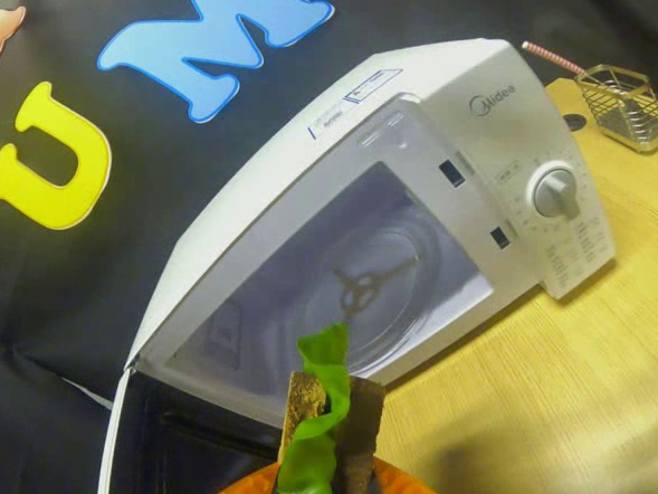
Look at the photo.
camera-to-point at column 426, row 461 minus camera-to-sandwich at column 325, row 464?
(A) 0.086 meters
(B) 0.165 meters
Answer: (B) 0.165 meters
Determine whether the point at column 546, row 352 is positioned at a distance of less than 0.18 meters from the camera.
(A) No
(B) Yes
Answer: (A) No
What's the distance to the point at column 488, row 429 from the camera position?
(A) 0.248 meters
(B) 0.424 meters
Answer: (A) 0.248 meters
